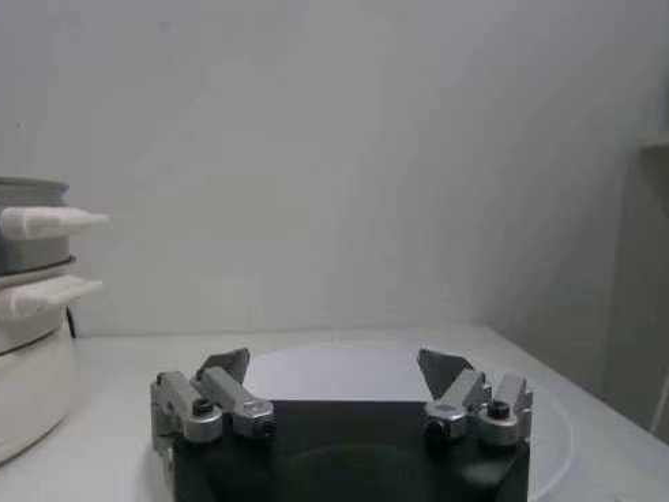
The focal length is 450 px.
1. Are the camera and the spot at (138, 254) separated by more than 1000 mm? Reply YES or NO.
NO
2. what depth is the spot at (383, 236) at
In millimeters, please. Number only.
689
3. what depth is the spot at (121, 295) at
In millimeters, please. Number only.
674
4. Depth order question: does the spot at (641, 416) come after the spot at (64, 261) going away from the camera? Reply YES or NO.
YES
